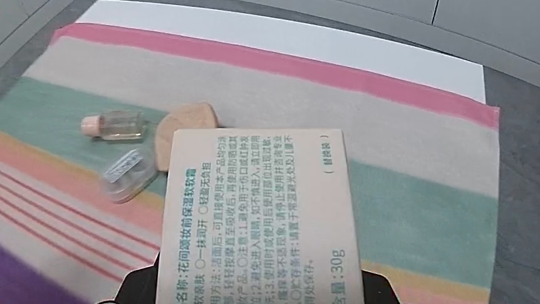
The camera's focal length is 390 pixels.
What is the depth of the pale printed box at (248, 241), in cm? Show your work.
Real size: about 4.1 cm
Endpoints: (161, 241), (357, 241)
Size in the image = 357 - 161 = 196 px
Depth = focal length * real size / size in the image = 390 * 4.1 / 196 = 8.2 cm
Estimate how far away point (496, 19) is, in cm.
88.2
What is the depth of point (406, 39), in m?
1.090
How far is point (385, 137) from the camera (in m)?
0.335
